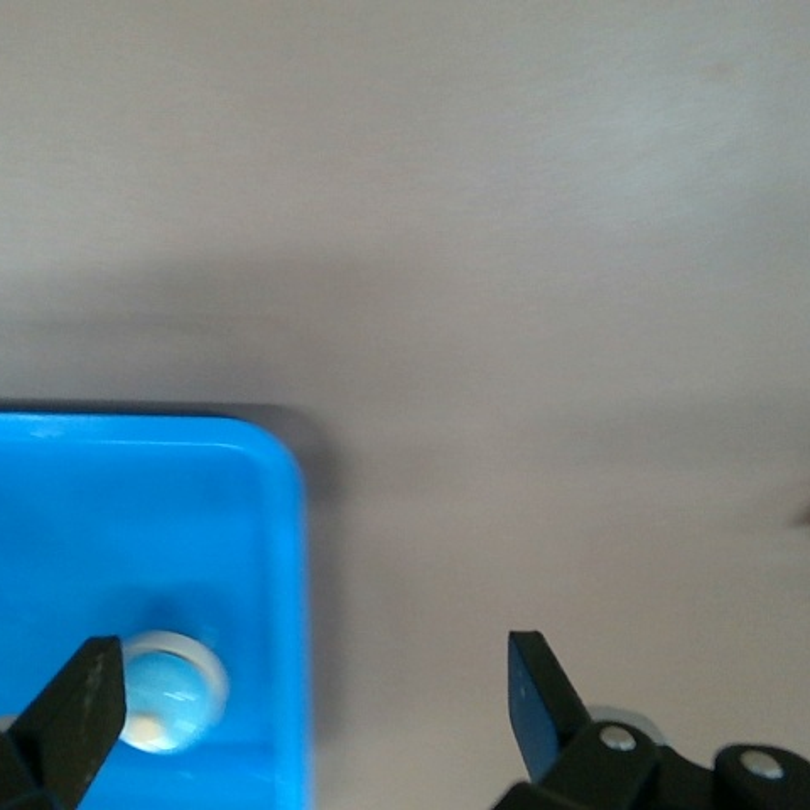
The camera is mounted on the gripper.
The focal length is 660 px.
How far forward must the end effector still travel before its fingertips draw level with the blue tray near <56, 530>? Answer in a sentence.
The forward offset of the blue tray near <56, 530> from the gripper's fingertips along the tool axis is 7.7 in.
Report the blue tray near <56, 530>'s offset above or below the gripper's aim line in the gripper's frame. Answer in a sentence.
In the gripper frame, the vertical correction needed to align with the blue tray near <56, 530> is 1.2 in down.
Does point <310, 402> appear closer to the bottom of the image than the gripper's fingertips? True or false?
False.
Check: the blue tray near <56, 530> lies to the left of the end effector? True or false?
True.
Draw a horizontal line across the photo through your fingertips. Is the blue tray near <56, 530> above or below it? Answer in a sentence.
In the photo, the blue tray near <56, 530> is above the fingertips.
